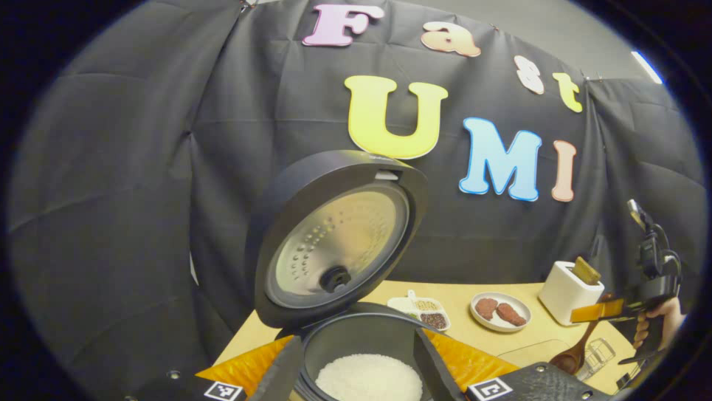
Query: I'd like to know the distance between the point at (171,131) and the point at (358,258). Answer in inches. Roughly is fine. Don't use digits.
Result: twenty-nine inches
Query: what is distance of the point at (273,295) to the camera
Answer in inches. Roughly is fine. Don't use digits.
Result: nine inches
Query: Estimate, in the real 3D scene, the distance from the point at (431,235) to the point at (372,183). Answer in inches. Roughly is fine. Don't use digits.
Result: twenty-six inches
